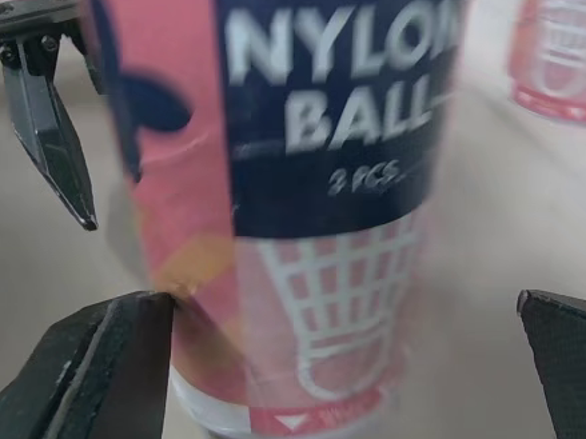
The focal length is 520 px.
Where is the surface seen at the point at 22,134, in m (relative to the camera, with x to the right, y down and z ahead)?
(-0.080, -0.025, 0.158)

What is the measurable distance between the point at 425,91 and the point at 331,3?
0.067 feet

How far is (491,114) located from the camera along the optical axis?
0.809ft

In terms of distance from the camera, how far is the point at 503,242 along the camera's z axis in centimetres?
16.8

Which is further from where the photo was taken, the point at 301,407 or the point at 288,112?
the point at 301,407

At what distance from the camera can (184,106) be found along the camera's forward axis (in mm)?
73

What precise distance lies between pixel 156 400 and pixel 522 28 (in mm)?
233

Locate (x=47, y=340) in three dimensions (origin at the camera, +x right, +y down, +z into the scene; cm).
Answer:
(-3.3, 1.7, 7.1)

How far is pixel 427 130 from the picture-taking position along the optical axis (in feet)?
0.277

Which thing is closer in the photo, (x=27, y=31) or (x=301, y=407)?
(x=301, y=407)

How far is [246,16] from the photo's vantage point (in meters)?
0.065

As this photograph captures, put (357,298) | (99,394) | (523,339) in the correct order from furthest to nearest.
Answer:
(523,339)
(357,298)
(99,394)

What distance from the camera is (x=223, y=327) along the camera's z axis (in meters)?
0.095

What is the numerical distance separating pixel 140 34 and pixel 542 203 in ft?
0.525

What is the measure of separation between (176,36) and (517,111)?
0.219 m

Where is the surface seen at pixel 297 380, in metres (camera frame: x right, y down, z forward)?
(0.001, 0.032, 0.102)

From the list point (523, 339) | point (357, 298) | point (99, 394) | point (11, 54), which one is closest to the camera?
point (99, 394)

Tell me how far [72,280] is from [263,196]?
0.101 m

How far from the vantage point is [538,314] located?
0.302ft

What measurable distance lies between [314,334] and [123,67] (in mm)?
54

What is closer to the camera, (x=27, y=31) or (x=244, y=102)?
(x=244, y=102)

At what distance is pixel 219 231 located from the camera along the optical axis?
0.268ft

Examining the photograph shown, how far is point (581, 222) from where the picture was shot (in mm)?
178
